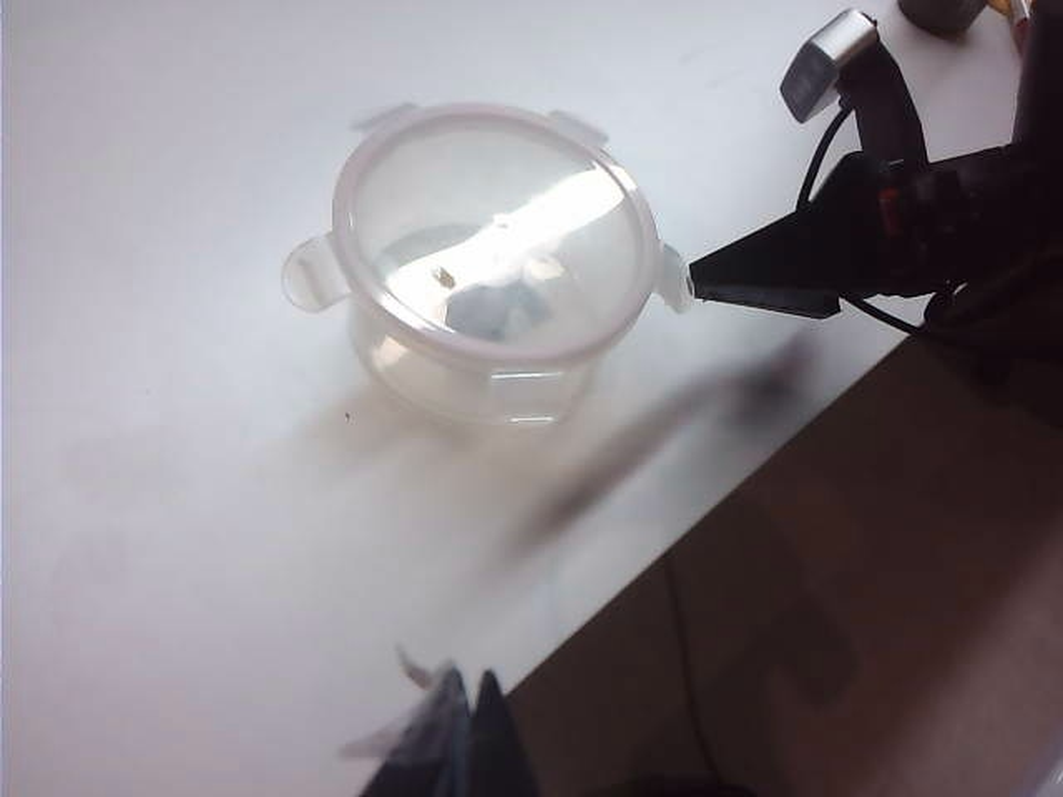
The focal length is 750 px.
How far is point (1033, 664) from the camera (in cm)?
126.4
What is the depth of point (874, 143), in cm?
33.4
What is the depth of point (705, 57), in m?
0.591
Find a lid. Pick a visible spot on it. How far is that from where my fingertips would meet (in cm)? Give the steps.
Where the fingertips would meet: pixel (471, 702), depth: about 9.5 cm
Lid: pixel (492, 231), depth: about 39.0 cm
Forward = object depth - fingertip depth = 39.0 - 9.5 = 29.5 cm
Right of the fingertips: about -1.8 cm
Down from the fingertips: about -12.5 cm
Straight-line distance = sqrt(forward^2 + right^2 + down^2) = sqrt(29.5^2 + (-1.8)^2 + (-12.5)^2) = 32.1 cm
